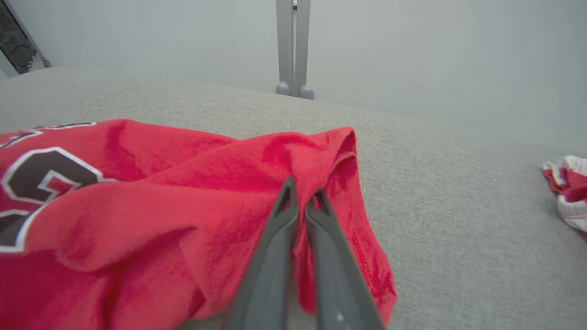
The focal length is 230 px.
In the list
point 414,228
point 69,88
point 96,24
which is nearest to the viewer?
point 414,228

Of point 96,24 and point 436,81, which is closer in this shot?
point 436,81

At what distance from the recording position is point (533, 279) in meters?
0.14

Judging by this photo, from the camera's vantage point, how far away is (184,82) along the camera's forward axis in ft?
1.14

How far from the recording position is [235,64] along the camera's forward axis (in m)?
0.63

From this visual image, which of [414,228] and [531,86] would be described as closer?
[414,228]

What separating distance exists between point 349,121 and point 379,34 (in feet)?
1.08

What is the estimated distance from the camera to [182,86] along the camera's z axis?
1.094 ft

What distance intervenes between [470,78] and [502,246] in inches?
18.78

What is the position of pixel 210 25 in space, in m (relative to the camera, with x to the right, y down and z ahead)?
(-0.214, -0.361, 0.577)

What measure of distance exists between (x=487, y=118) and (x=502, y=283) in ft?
1.79

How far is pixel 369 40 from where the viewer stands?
49.5 centimetres

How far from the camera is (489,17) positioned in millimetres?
405

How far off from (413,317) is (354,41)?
1.756 feet

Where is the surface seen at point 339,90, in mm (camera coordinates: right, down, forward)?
(125, -197, 596)

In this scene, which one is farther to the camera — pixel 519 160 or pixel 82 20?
pixel 82 20

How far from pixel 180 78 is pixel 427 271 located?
800 mm

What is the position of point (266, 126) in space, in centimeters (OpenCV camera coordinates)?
(-2.9, -4.2, 25.0)

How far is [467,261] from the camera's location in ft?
0.48

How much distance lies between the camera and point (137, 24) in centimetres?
63.0

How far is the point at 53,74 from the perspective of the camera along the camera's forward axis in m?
0.37

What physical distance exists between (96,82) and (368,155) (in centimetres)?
41.0

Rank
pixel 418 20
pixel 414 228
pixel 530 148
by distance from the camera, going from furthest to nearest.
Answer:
pixel 418 20
pixel 530 148
pixel 414 228
